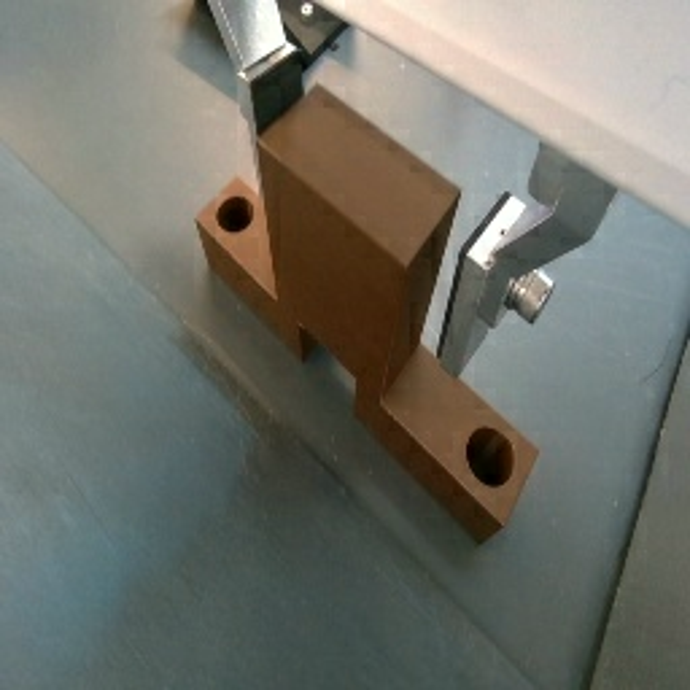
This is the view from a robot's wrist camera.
(1) Give the range difference of the spot at pixel x=95, y=109 relative to the spot at pixel x=141, y=588.
Solution: 0.113 m.
(2) Range to the spot at pixel x=289, y=629?
Solution: 0.170 m.
(3) Tell me how far into the scene the spot at pixel x=446, y=222 sits, measured from the camera.
Solution: 0.130 m.
